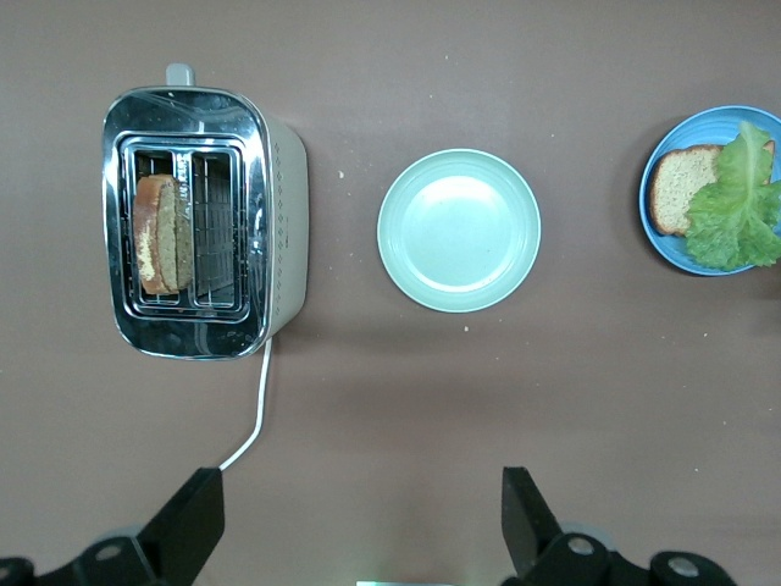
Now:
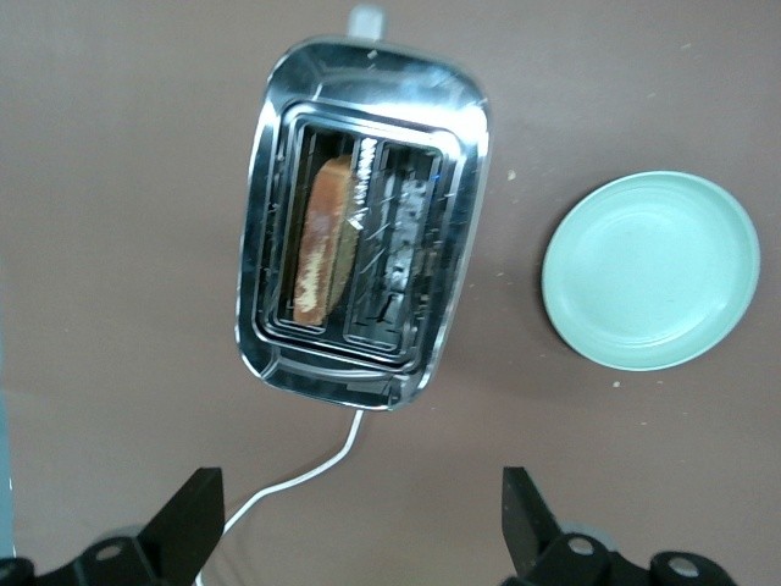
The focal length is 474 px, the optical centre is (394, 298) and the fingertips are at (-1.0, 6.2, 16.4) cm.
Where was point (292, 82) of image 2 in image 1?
[119, 122]
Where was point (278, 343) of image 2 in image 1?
[147, 318]
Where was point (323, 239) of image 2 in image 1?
[147, 222]
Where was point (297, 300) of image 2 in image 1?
[140, 272]
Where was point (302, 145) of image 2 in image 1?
[136, 166]
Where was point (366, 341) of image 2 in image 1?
[211, 304]
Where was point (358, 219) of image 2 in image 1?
[185, 212]
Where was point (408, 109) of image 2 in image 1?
[203, 128]
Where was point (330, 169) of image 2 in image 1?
[153, 176]
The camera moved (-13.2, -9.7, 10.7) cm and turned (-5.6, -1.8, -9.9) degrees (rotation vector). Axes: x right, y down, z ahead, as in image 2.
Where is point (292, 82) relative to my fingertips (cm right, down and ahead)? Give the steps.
Same point in image 1: (119, 122)
Lens distortion: small
Without the rotation = (119, 122) rotated by (5.6, 1.8, 9.9) degrees = (165, 25)
Parallax in x = 165 − 292 = -127 px
Pixels from centre = 165 − 394 = -229 px
Depth = (focal length × move right − pixels from centre × move ahead) ÷ parallax = (474 × (-13.2) − (-229) × 10.7) ÷ (-127) = (-6256.8 − (-2450.3)) ÷ (-127) = -3806.5 ÷ (-127) = 30.0 cm
Right of the camera = (x − centre x) × depth ÷ focal length = (292 − 394) × 30.0 ÷ 474 = -6.5 cm
Down from the camera = (y − centre y) × depth ÷ focal length = (82 − 298) × 30.0 ÷ 474 = -13.7 cm
From the fingertips = (right, down, depth) − fingertips = (-6.5, -13.7, 30.0) − (-1.0, 6.2, 16.4) = (-5.5, -19.9, 13.6) cm
If I closed now, would that point be between the fingertips? no
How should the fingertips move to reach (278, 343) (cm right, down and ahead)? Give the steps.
Same point in image 1: (147, 318)
Lens distortion: small
Without the rotation = (147, 318) rotated by (5.6, 1.8, 9.9) degrees = (169, 231)
Parallax in y = 231 − 343 = -112 px
Pixels from centre = 231 − 298 = -67 px
Depth = (focal length × move down − pixels from centre × move ahead) ÷ parallax = (474 × (-9.7) − (-67) × 10.7) ÷ (-112) = (-4597.8 − (-716.9)) ÷ (-112) = -3880.9 ÷ (-112) = 34.7 cm
Right of the camera = (x − centre x) × depth ÷ focal length = (278 − 394) × 34.7 ÷ 474 = -8.5 cm
Down from the camera = (y − centre y) × depth ÷ focal length = (343 − 298) × 34.7 ÷ 474 = 3.3 cm
From the fingertips = (right, down, depth) − fingertips = (-8.5, 3.3, 34.7) − (-1.0, 6.2, 16.4) = (-7.5, -2.9, 18.3) cm
If I closed now, would that point be between the fingertips? no
